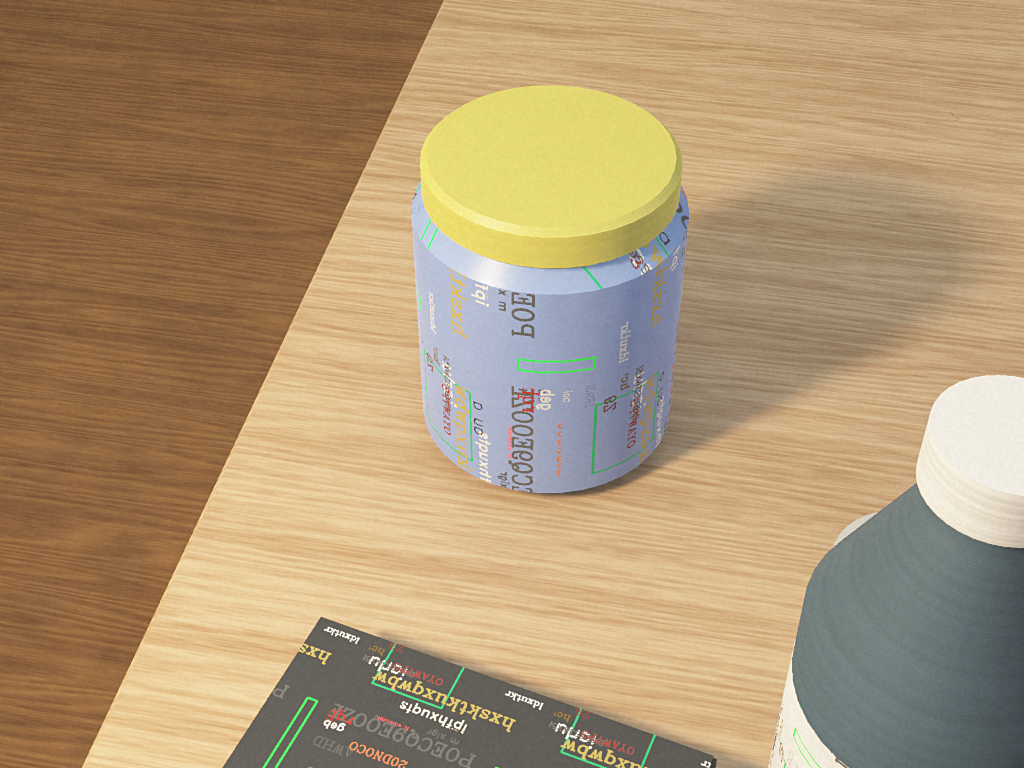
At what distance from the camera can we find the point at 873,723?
0.280 m

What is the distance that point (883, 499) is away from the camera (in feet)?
1.615

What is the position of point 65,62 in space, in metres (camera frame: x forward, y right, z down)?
(2.166, -0.653, -0.470)

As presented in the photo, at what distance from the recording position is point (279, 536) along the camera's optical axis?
481 mm

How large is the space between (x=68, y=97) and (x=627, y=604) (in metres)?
1.829

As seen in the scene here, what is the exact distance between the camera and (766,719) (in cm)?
43.0

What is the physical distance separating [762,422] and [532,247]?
0.137m

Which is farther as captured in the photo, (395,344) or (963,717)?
(395,344)

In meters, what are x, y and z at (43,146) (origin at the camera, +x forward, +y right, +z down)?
(2.008, -0.635, -0.322)

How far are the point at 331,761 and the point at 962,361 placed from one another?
0.280 m

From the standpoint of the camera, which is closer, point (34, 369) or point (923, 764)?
point (923, 764)

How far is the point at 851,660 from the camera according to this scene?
282 millimetres

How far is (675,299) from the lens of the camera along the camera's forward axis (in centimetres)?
46.2

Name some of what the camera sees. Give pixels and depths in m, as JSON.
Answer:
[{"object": "jar", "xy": [548, 285], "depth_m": 0.429}]

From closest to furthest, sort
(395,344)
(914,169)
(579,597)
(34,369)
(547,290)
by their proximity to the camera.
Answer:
(547,290) → (579,597) → (395,344) → (914,169) → (34,369)

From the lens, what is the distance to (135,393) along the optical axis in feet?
5.420

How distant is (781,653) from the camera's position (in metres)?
0.447

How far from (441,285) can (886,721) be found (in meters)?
0.213
